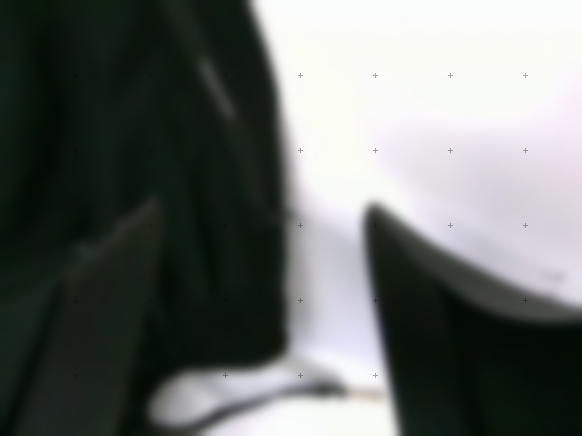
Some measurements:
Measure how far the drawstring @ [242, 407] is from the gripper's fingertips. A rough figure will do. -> 0.17 m.
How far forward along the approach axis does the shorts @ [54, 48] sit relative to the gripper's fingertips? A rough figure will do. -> 0.13 m.
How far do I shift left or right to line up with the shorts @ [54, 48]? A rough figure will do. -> Left: 0.12 m.
